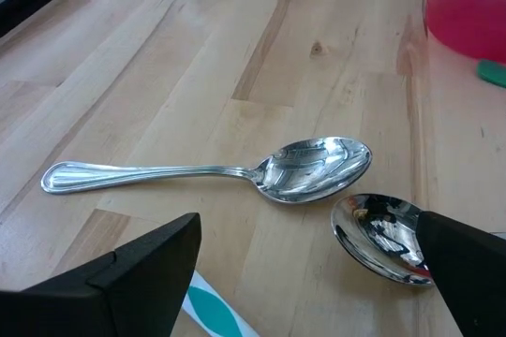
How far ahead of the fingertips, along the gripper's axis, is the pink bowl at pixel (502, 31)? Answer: About 11.1 cm
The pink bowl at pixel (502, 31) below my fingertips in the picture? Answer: No
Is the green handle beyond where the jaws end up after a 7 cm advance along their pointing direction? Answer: Yes
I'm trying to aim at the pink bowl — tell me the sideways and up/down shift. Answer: Right by 12.8 cm, up by 7.4 cm
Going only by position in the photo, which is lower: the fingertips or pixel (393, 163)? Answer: The fingertips
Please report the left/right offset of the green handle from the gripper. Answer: Right by 13.9 cm
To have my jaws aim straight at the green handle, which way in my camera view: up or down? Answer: Up
